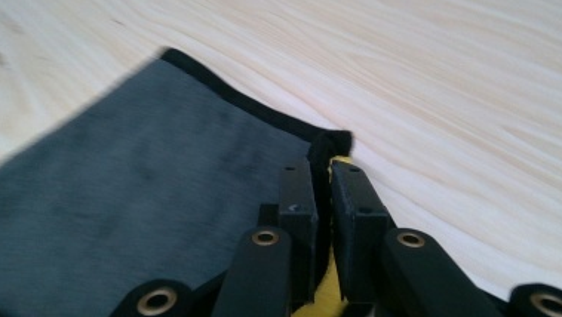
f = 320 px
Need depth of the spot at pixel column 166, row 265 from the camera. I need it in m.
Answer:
Estimated at 0.138 m.
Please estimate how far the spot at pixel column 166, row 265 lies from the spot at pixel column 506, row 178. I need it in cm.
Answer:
Best guess: 16.2 cm.
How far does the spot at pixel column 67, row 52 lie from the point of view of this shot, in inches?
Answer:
It's roughly 9.4 in from the lens.
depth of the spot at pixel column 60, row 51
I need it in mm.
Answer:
Looks like 239 mm.
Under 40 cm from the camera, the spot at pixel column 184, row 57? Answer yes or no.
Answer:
yes
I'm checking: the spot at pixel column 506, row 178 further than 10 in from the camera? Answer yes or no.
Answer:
no
